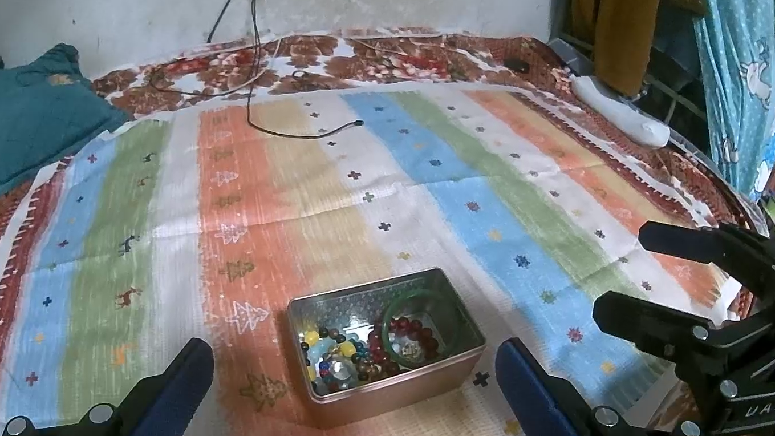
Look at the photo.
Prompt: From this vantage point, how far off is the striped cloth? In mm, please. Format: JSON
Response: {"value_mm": 490}

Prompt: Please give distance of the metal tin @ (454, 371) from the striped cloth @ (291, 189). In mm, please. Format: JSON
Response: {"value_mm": 339}

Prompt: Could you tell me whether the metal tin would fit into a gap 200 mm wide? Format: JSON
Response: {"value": true}

